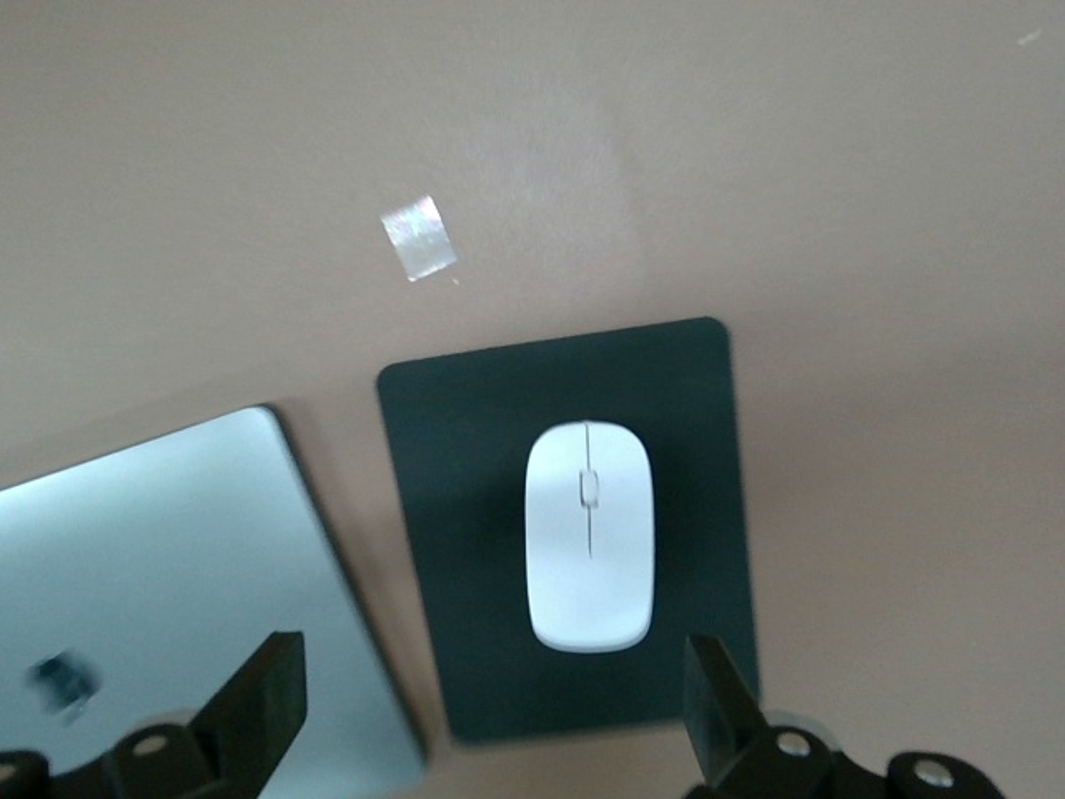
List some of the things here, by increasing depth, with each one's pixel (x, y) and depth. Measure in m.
1. clear tape piece: [416, 232], 0.281 m
2. dark green mouse pad: [461, 428], 0.300 m
3. white computer mouse: [589, 510], 0.300 m
4. silver laptop: [135, 581], 0.307 m

